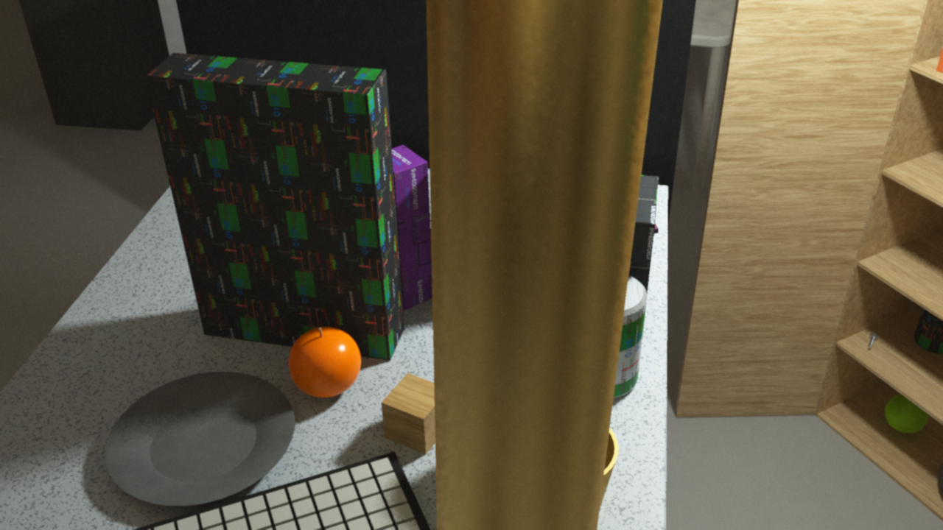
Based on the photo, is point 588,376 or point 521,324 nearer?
point 521,324

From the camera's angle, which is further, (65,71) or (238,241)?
(65,71)

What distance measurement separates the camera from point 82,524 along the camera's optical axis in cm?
83.3

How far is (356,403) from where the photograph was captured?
951mm

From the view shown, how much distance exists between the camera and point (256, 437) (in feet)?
2.980

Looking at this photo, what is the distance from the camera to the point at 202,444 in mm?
902

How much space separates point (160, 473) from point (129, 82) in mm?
2325

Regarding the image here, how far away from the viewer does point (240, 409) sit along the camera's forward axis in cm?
93.9

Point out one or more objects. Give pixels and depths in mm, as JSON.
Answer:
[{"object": "block", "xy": [410, 414], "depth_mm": 872}]

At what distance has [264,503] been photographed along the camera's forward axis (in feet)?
2.714

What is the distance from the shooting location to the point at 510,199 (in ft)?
1.115

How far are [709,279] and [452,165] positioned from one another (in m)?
1.481

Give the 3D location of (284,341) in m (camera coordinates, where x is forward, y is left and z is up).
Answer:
(1.019, 0.198, -0.081)

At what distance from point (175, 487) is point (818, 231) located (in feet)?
4.090

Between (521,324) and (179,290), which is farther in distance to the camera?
(179,290)

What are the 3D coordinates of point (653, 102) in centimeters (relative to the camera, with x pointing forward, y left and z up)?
(126.8, -24.0, 21.5)

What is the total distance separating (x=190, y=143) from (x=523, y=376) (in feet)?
1.988

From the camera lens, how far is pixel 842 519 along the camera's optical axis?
1747 millimetres
